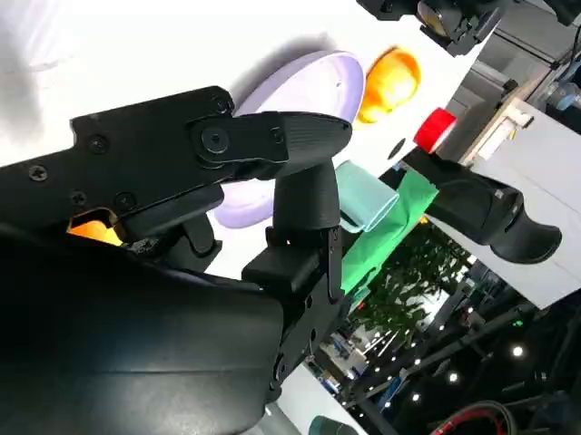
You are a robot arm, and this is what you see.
Query: So how far away from us is the plate seen at (314, 78) in this picture? No need to be exact.
Result: That's 0.32 m.
Query: Is the surface at (408, 76) at a shallower depth than the surface at (162, 102)? Yes or no?
Result: no
Query: What's the depth of the surface at (261, 212) in this frame? No need to be exact.
Result: Its depth is about 0.39 m.
Query: Which one is closer up, the surface at (397, 83) or the surface at (520, 36)?
Result: The closer one is the surface at (397, 83).
Query: Identify whichever of the surface at (172, 59) and the surface at (516, 336) lies farther from the camera.
Result: The surface at (516, 336) sits farther back.
Query: how far is it the plate seen at (314, 78) to the surface at (516, 336)
No need to be exact.
Result: That's roughly 5.20 m.
